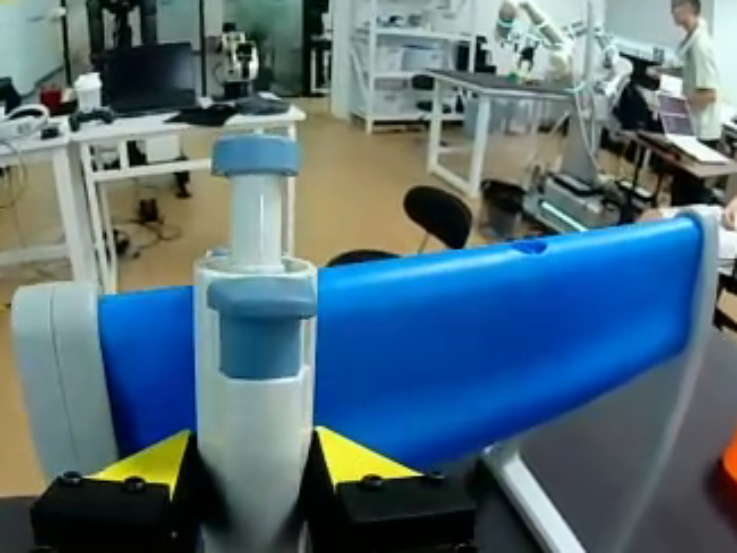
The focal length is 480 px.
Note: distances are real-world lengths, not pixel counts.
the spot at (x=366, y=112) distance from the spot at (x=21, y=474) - 404 cm.
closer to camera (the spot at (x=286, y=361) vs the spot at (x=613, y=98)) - The spot at (x=286, y=361).
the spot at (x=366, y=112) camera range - 432 cm.
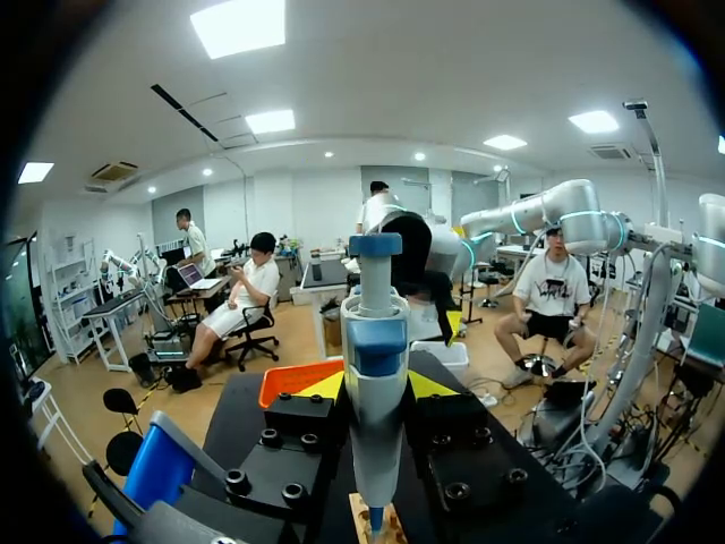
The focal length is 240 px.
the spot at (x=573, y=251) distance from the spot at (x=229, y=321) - 222 cm.
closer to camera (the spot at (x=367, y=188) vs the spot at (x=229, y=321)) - The spot at (x=229, y=321).
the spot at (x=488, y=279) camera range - 334 cm.
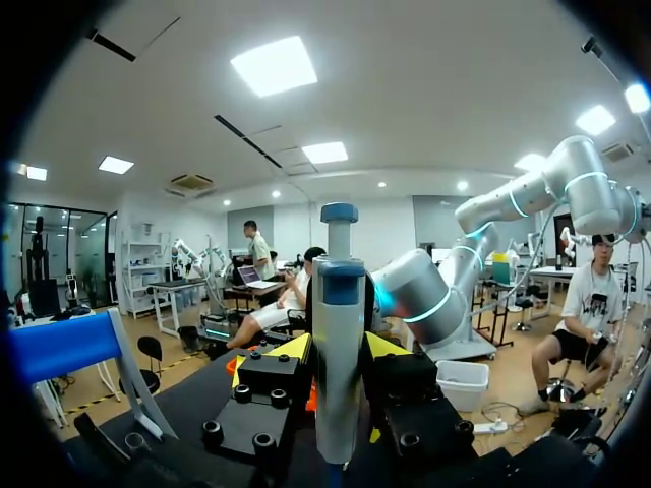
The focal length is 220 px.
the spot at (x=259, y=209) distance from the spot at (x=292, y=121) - 402 cm.
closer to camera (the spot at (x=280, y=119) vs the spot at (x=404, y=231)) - The spot at (x=280, y=119).
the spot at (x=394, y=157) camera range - 314 cm.
